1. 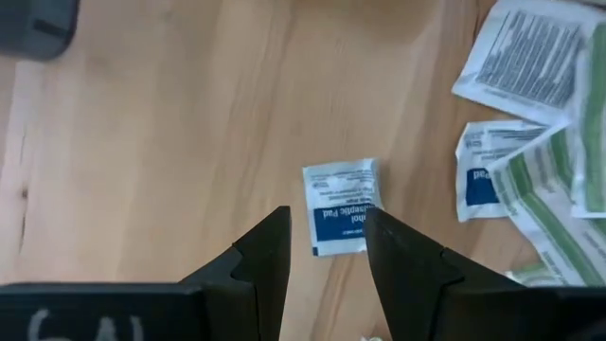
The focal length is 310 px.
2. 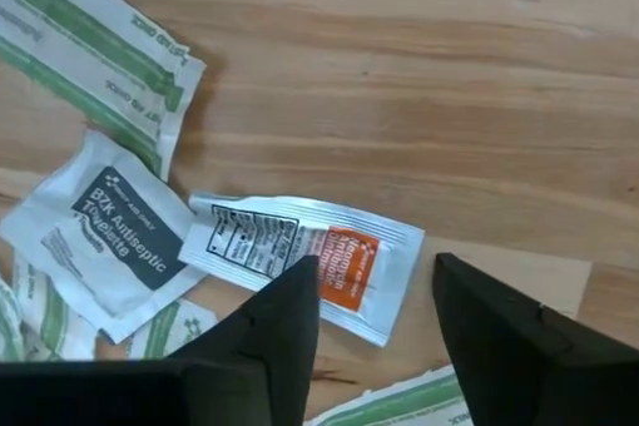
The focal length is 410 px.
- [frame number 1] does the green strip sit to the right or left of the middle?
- right
